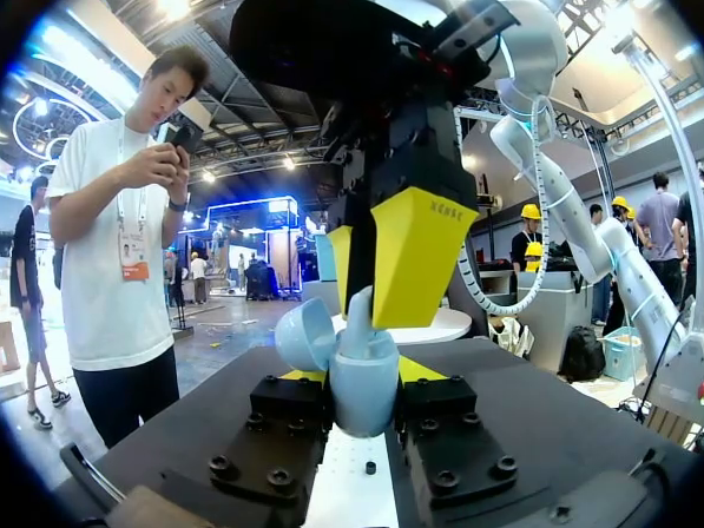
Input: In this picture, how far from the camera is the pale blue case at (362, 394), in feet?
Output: 0.2 ft
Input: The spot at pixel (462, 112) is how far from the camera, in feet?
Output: 9.2 ft
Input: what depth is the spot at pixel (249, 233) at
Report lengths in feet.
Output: 21.1 ft
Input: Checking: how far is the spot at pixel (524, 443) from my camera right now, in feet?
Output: 0.6 ft
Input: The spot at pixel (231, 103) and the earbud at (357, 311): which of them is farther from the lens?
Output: The spot at pixel (231, 103)
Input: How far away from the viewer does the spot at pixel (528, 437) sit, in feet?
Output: 0.6 ft
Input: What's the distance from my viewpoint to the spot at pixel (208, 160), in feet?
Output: 19.3 ft
